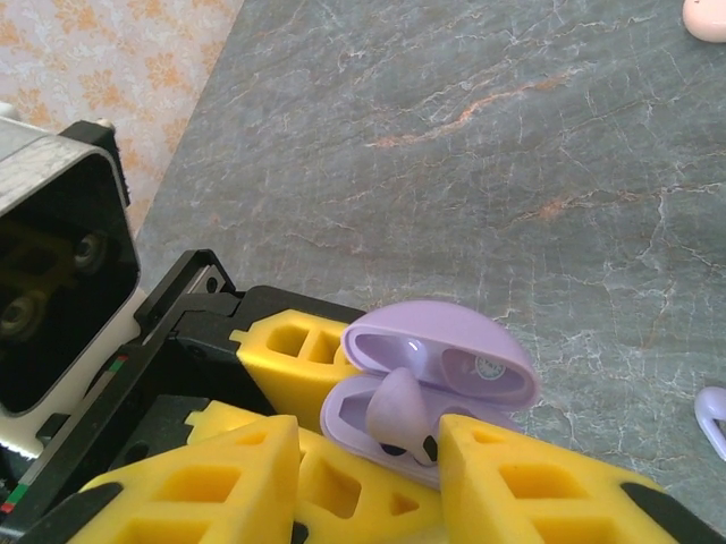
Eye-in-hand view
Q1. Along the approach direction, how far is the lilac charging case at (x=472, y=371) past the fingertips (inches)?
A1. 0.5 inches.

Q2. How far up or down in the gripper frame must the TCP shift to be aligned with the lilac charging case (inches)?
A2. Up: 0.2 inches.

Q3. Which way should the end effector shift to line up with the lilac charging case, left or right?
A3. Right.

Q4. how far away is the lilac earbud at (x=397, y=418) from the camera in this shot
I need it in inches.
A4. 3.8 inches.

